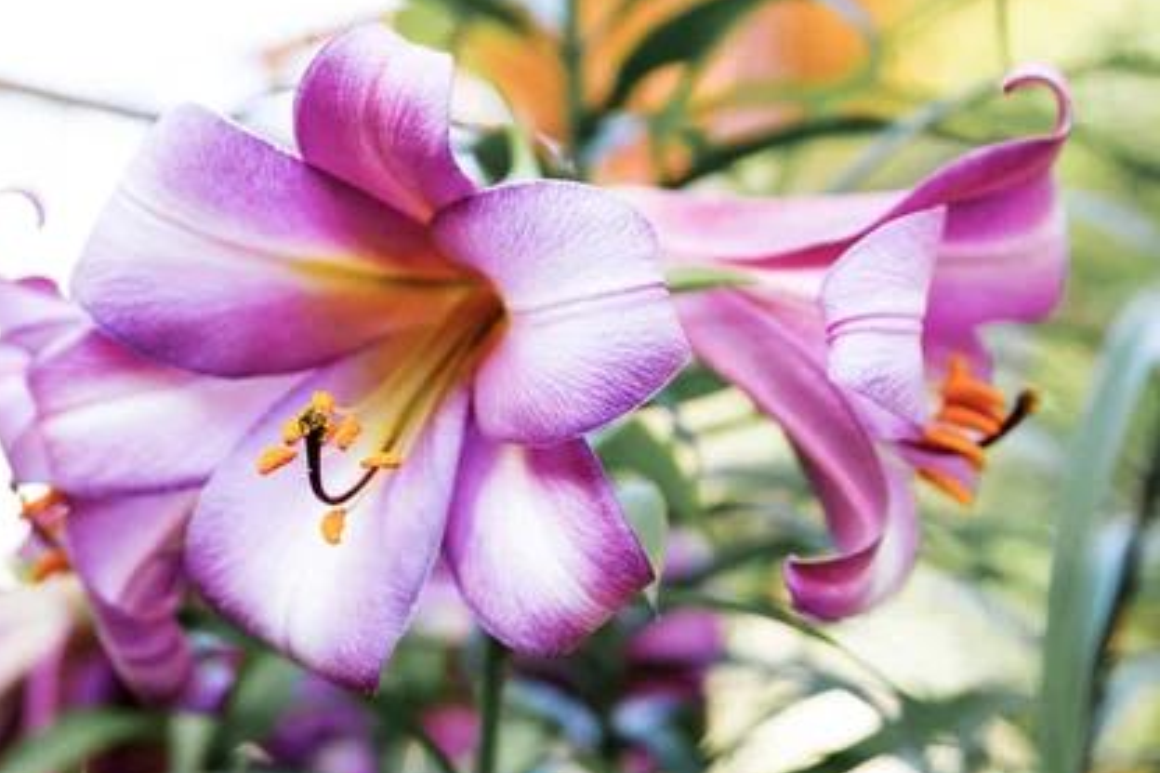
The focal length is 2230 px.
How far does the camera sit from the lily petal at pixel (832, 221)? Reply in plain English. About 57.9 cm.
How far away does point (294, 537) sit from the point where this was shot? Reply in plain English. 57.3 cm, roughly.
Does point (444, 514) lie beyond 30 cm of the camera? Yes.
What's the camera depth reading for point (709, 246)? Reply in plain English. That's 59.3 cm.
